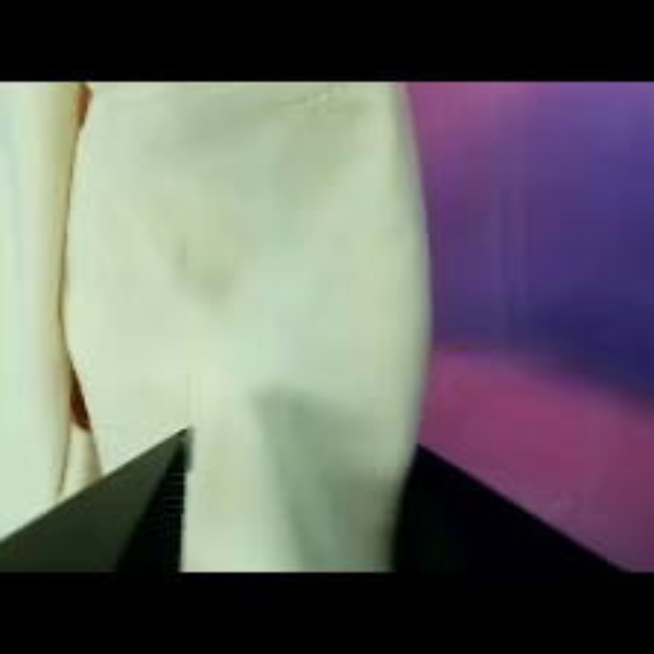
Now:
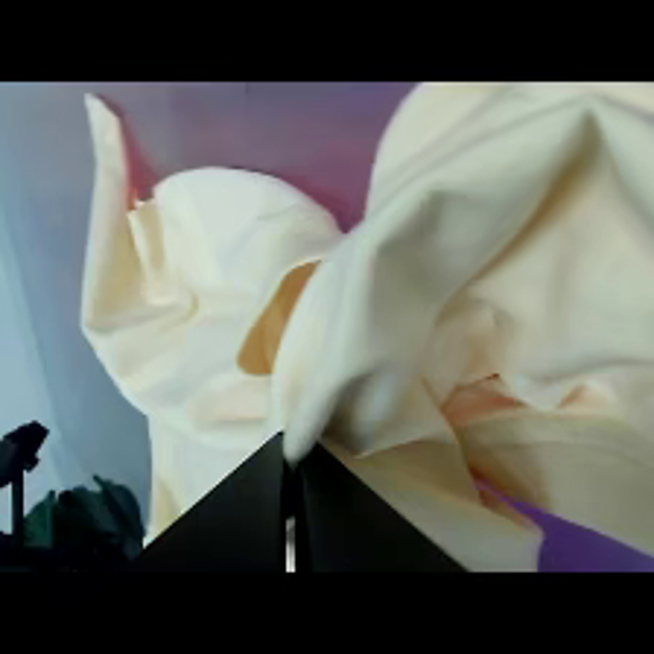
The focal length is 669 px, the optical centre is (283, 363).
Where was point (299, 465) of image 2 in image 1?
on the gripper
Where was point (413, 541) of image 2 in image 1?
on the gripper
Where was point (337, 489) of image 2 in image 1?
on the gripper
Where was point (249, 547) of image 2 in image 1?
on the gripper
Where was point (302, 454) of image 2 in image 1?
on the gripper
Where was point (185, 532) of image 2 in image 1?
on the gripper
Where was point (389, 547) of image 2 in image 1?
on the gripper
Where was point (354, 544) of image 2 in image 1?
on the gripper
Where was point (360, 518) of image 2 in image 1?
on the gripper
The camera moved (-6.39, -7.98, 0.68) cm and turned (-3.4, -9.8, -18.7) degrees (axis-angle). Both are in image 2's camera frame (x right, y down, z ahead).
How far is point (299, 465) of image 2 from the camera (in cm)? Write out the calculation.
Match in image 1: it moves with the camera, so can't triangulate
Depth by eye ≈ 14.6 cm
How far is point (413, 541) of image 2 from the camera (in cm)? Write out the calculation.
Match in image 1: it moves with the camera, so can't triangulate
Depth by eye ≈ 11.1 cm
